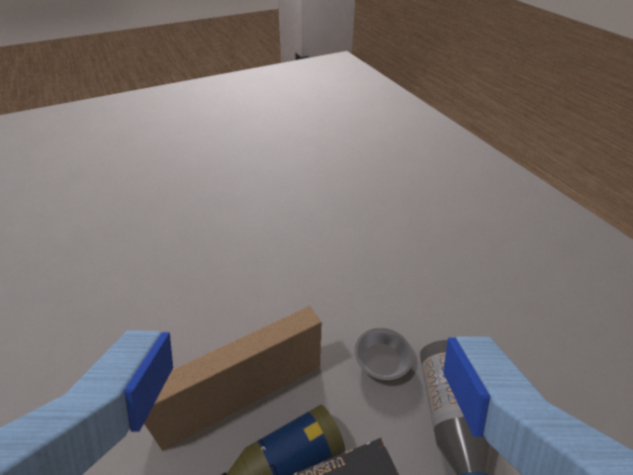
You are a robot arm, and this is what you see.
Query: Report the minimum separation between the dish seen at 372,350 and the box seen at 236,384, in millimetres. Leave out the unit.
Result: 40
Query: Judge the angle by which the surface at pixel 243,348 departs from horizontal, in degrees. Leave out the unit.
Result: 0
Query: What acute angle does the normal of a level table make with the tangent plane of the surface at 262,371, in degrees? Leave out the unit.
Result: 0
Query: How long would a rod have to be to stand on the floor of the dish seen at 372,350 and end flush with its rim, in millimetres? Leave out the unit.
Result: 15
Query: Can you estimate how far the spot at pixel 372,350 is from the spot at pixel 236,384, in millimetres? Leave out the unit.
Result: 170
